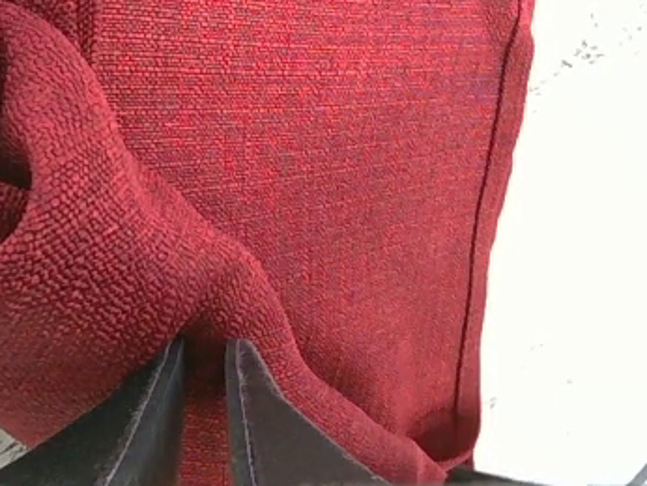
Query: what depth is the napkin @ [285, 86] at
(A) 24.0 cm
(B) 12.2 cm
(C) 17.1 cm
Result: C
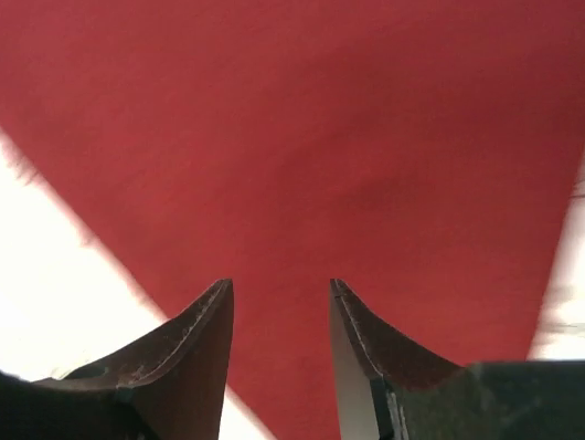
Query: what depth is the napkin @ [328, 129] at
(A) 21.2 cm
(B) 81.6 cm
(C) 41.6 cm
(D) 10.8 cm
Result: A
